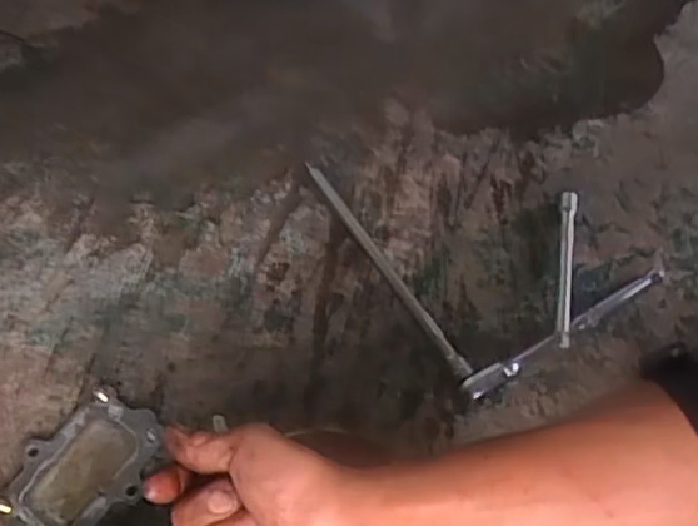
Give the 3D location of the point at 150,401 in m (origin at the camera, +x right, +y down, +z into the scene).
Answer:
(-0.156, 0.108, 0.566)

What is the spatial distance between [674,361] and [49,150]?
1.912ft

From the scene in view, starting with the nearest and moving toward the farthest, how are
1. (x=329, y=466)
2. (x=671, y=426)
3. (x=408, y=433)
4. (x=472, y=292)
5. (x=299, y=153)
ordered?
1. (x=671, y=426)
2. (x=329, y=466)
3. (x=408, y=433)
4. (x=472, y=292)
5. (x=299, y=153)

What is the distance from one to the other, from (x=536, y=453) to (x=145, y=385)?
0.349 meters

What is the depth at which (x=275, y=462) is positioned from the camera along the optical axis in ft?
1.137

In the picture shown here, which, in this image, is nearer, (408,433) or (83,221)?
(408,433)

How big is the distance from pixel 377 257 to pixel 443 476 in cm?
30.9

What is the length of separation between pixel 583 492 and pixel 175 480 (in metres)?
0.198

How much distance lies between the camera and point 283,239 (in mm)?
644

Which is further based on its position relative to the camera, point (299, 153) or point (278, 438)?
point (299, 153)

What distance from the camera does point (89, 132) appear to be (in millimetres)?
714

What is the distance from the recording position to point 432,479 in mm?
338

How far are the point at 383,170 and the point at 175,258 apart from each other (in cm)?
20.3

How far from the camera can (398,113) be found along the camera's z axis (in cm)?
69.7

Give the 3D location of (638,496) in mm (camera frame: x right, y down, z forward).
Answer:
(122, 98, 310)

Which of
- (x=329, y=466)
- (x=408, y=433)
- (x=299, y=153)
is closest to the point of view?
(x=329, y=466)

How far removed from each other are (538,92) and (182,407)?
0.437 metres

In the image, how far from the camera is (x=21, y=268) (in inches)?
24.81

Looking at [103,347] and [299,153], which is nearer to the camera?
[103,347]

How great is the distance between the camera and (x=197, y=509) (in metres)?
0.359

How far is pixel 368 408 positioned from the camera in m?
0.562

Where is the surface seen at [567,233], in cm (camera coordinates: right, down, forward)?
(17.7, -2.4, 60.9)

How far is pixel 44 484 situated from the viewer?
1.712 ft
